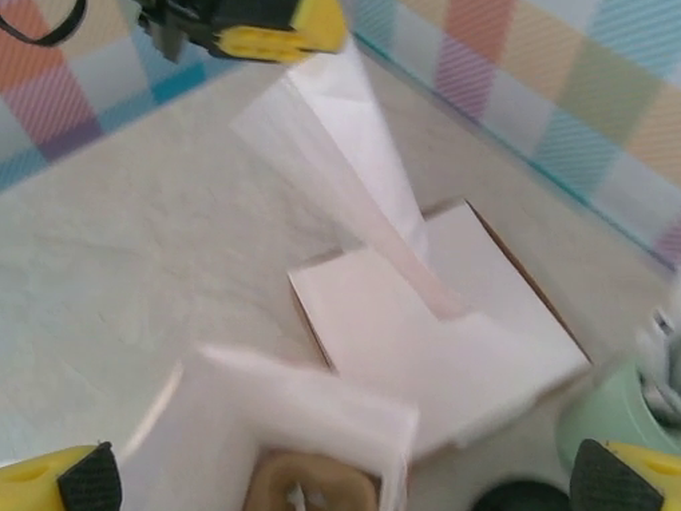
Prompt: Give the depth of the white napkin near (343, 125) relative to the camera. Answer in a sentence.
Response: The camera sees the white napkin near (343, 125) at a depth of 29.7 cm.

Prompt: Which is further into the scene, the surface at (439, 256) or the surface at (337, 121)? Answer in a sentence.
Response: Comparing the surface at (439, 256) with the surface at (337, 121), the object at greater depth is the surface at (439, 256).

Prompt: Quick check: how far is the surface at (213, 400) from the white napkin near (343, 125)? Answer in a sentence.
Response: A string stretched from the surface at (213, 400) to the white napkin near (343, 125) would measure 17.2 cm.

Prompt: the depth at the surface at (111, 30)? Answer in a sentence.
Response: The surface at (111, 30) is at a depth of 66.5 cm.

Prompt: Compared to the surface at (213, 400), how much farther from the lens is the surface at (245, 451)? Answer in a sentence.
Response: The extra depth of the surface at (245, 451) over the surface at (213, 400) is 10.0 cm.

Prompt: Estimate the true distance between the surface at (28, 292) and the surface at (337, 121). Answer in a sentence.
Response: The distance of the surface at (28, 292) from the surface at (337, 121) is about 44.4 cm.

